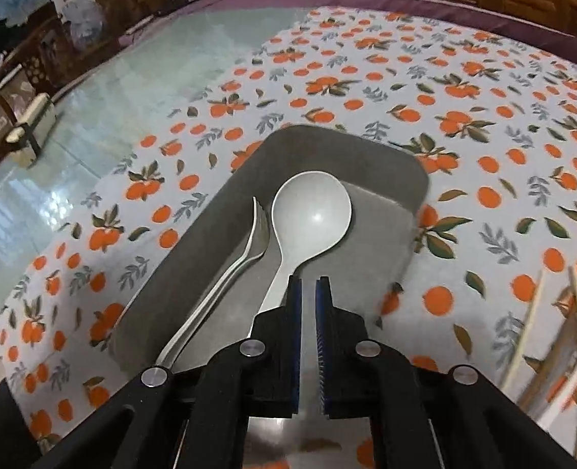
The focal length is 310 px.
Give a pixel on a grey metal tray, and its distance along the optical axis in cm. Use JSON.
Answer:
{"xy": [339, 144], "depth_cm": 21.8}

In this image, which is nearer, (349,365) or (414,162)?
(349,365)

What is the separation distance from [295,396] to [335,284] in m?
0.141

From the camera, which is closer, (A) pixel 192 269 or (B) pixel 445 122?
(A) pixel 192 269

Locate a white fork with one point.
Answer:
[252, 233]

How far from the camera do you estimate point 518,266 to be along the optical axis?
7.20 inches

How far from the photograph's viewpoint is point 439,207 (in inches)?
8.85

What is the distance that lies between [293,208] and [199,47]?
502 mm

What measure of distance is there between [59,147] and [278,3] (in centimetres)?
92.8

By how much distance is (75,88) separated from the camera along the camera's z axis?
0.608 m

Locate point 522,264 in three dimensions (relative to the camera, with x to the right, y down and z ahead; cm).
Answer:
(17.0, 2.5, 18.3)

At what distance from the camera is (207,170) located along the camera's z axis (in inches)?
11.86

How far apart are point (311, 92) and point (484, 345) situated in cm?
31.4

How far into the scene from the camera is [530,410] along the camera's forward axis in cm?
12.9

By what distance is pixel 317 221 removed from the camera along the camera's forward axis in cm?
21.7

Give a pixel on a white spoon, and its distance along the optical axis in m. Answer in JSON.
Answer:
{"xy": [311, 215], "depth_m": 0.218}

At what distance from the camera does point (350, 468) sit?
0.143 metres

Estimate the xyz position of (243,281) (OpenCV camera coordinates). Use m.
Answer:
(-0.032, 0.034, 0.223)

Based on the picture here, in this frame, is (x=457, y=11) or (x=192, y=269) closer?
(x=192, y=269)

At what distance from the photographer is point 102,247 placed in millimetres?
276
